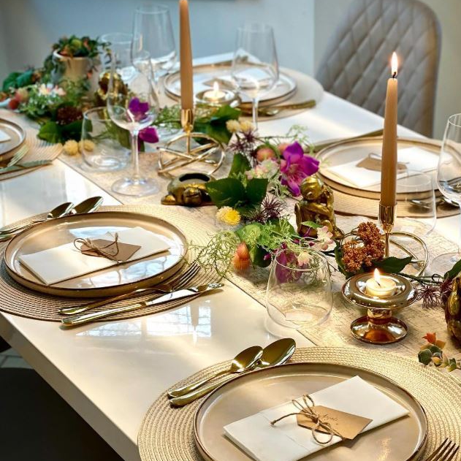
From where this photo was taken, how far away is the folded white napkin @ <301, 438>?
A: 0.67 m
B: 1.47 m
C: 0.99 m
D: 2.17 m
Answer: B: 1.47 m
